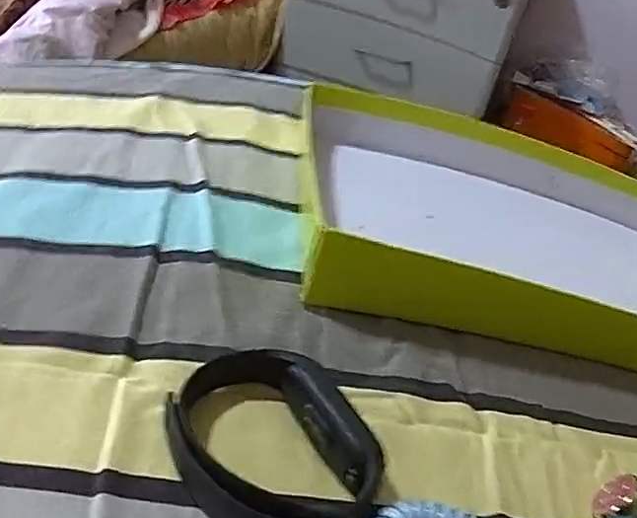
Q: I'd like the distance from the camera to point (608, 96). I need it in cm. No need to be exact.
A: Maybe 128 cm.
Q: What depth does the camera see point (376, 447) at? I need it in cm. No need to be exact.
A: Maybe 17 cm.
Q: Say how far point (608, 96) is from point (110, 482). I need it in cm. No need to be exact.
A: Around 142 cm.
